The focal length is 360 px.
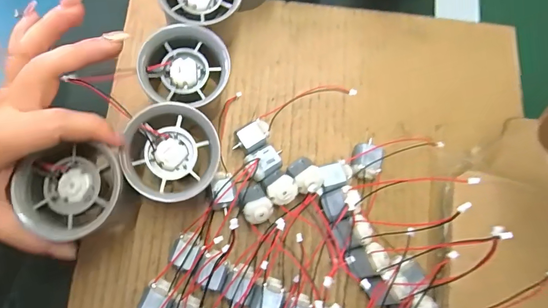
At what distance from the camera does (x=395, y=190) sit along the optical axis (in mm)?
276

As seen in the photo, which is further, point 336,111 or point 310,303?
point 336,111

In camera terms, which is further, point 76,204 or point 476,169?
point 476,169

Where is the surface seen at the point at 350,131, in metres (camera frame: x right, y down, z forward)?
(0.055, -0.017, 0.278)

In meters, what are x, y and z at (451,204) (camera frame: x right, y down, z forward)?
(0.117, 0.034, 0.260)

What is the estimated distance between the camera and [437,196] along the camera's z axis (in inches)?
10.35

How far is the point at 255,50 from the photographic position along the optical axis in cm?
28.2

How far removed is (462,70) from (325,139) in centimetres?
11.8

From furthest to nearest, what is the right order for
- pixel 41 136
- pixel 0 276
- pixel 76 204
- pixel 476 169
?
pixel 476 169, pixel 0 276, pixel 76 204, pixel 41 136

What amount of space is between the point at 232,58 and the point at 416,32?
0.148 m

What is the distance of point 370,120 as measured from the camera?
0.932 feet

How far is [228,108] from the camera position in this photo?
0.265m

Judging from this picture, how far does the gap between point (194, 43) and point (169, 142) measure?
0.222 ft

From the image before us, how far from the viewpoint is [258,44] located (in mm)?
283

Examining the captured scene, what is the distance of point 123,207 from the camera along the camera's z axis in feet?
0.746

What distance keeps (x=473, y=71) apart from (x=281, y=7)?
155 mm

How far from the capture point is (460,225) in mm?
259

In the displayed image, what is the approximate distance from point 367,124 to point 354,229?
0.285 feet

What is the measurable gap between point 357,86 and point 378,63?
27 millimetres

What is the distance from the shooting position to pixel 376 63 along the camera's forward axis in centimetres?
29.4

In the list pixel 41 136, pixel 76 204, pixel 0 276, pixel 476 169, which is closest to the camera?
pixel 41 136

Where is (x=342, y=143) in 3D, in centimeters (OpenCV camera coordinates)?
(4.9, -0.8, 27.5)

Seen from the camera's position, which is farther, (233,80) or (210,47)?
(233,80)
